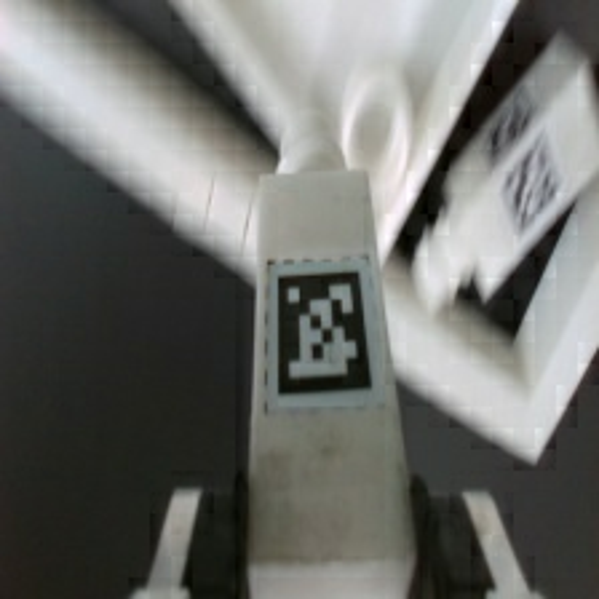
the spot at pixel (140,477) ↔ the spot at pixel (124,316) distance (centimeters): 7.5
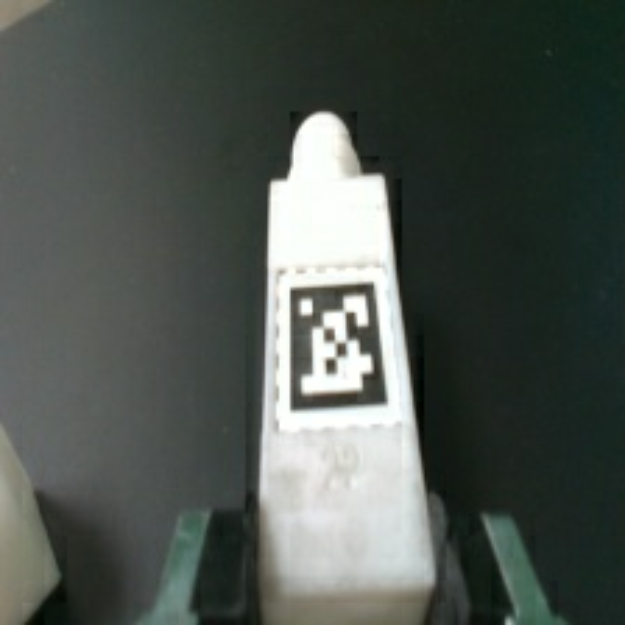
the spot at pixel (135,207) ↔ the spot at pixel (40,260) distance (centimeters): 3.1
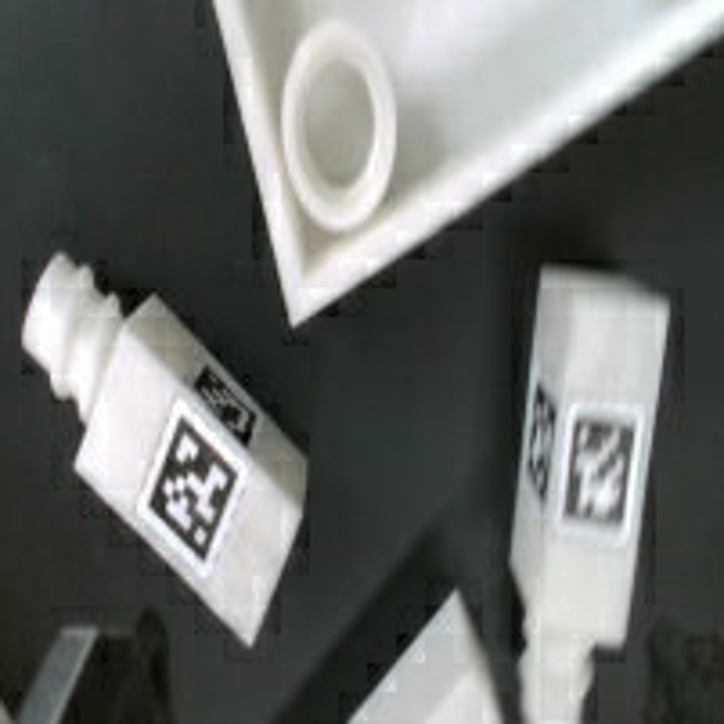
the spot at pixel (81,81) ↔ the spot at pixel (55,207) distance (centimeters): 2.5
